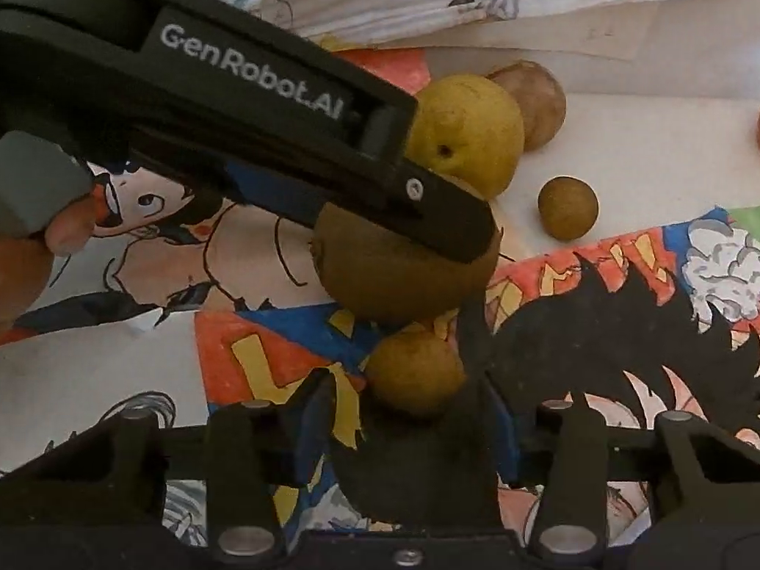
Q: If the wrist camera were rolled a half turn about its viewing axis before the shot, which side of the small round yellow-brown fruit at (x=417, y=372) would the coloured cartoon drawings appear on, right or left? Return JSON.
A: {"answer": "left"}
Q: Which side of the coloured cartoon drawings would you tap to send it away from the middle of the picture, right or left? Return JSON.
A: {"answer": "left"}
